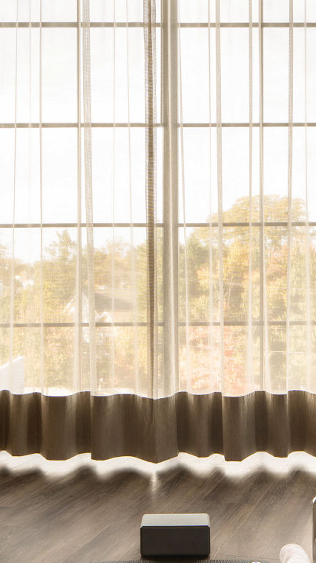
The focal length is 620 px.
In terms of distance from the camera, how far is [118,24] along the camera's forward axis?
2818mm

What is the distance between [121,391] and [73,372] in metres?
0.24

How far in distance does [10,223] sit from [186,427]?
4.08 feet

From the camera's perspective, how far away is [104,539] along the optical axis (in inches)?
82.8

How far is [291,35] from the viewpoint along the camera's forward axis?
2786mm

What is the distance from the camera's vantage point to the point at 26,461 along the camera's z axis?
293 centimetres

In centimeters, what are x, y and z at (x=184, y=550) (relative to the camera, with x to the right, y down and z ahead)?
(8, 84, 193)

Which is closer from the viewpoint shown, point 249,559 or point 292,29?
point 249,559

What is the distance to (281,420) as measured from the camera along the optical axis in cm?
280

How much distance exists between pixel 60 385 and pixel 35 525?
74cm

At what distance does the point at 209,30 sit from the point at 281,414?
1.76 metres

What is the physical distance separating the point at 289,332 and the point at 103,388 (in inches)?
35.1

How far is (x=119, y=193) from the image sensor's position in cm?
284

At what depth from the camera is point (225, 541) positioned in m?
2.06

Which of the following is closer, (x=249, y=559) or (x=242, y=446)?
(x=249, y=559)

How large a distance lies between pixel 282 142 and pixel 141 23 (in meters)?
0.83

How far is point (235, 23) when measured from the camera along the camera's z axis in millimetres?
2815

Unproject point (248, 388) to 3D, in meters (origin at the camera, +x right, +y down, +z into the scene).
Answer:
(0.41, 0.49, 2.84)

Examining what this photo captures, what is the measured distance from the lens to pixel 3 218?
9.44ft

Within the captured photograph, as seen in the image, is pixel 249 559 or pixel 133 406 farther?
pixel 133 406

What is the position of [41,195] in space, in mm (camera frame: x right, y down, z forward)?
(-531, -389, 2852)
